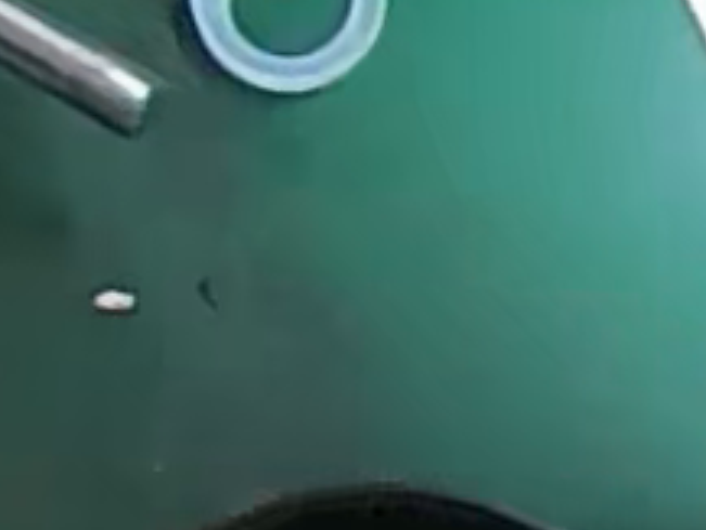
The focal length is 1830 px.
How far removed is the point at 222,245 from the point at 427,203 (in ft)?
0.204

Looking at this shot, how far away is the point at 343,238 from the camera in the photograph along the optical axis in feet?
1.803

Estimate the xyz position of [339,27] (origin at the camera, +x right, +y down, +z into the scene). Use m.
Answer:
(-0.004, -0.072, 0.558)

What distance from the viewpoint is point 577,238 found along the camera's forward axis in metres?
0.554

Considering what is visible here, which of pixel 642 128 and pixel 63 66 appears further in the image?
pixel 642 128

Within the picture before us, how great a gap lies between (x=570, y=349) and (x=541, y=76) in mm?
86

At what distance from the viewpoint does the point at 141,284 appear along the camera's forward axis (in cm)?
55.7

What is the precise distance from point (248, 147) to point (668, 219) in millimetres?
128

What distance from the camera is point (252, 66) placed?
1.813 ft

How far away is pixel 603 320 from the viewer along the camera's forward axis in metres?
0.544

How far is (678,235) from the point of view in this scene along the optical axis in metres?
0.547

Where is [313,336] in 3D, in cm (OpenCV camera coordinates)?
(-1.1, 2.1, 56.0)

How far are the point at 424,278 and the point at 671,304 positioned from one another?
0.074 m

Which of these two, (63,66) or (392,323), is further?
(392,323)

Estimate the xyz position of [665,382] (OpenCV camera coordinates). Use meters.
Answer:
(0.093, 0.035, 0.541)

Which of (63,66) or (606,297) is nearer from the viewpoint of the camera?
(63,66)

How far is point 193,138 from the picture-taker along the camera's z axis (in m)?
0.551

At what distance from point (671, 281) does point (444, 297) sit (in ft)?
0.224

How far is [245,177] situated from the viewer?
551 millimetres

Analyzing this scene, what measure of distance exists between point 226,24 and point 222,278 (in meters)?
0.076

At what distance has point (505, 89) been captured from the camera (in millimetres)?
566
